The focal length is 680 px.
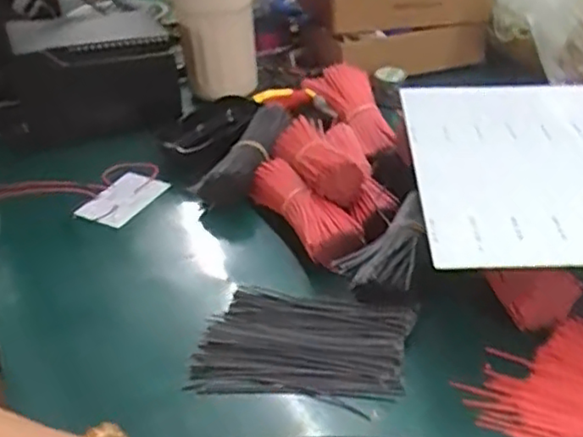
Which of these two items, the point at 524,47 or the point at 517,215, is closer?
the point at 517,215

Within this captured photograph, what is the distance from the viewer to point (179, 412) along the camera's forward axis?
388 mm

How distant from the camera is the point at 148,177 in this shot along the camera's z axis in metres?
0.591

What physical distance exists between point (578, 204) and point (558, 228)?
30mm

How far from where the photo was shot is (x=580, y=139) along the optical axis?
46.4cm

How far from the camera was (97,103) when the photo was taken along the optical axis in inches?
25.54

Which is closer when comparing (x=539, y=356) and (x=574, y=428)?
(x=574, y=428)

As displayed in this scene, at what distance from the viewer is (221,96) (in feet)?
2.260

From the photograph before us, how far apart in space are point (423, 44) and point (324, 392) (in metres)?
0.455

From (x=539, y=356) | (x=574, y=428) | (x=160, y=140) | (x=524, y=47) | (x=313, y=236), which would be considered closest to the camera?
(x=574, y=428)

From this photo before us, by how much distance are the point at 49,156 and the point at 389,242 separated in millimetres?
334

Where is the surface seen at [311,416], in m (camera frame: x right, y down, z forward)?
(0.011, 0.109, 0.373)

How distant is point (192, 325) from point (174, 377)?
0.131 feet

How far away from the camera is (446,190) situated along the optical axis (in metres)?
0.410

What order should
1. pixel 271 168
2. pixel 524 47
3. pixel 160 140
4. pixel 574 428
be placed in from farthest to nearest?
pixel 524 47
pixel 160 140
pixel 271 168
pixel 574 428

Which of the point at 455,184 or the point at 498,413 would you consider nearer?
the point at 498,413

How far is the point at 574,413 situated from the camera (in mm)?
361

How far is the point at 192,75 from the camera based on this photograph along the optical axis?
67.6 cm

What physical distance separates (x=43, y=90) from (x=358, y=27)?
30.5cm

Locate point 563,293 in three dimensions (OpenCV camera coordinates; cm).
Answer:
(16.5, 4.5, 40.5)

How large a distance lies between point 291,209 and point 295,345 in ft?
0.397

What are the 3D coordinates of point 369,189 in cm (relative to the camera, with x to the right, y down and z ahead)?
(5.8, -2.2, 50.7)

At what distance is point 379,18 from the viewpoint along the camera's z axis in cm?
67.8
